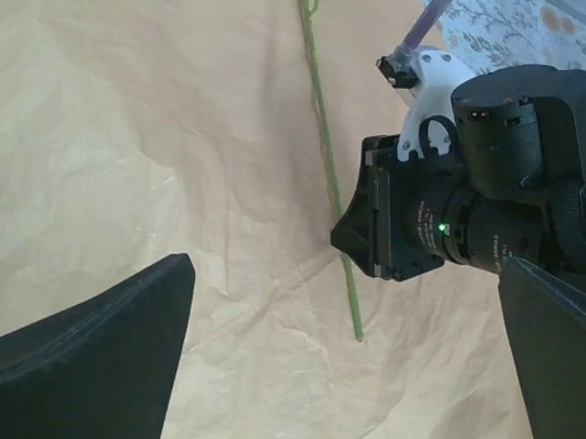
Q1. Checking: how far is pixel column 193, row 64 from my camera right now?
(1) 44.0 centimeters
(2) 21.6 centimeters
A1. (1)

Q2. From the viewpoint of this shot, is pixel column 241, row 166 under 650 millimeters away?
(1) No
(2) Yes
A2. (2)

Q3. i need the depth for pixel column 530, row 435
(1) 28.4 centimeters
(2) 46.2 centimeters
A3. (2)

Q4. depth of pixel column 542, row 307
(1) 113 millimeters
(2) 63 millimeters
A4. (1)

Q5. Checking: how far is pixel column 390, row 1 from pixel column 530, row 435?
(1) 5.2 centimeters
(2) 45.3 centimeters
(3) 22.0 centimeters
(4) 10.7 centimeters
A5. (2)

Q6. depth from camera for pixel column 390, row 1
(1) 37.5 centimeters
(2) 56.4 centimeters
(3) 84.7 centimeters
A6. (2)

